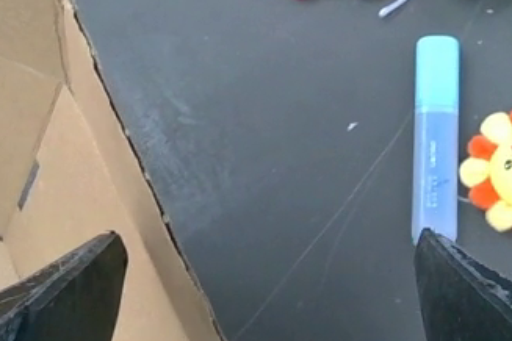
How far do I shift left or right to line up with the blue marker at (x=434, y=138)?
3.3 inches to the right
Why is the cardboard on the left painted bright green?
The cardboard isn't green; it's plain brown.
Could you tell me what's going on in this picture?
Two dark gripper fingers reach over a scuffed dark surface with a blue highlighter-like pen, part of a colourful flower-shaped toy and an open cardboard box at the left.
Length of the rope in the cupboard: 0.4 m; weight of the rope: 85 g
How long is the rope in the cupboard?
0.4 m
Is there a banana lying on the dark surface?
No, there isn't.
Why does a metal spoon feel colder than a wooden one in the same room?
Metal conducts heat away from your hand faster than wood does.
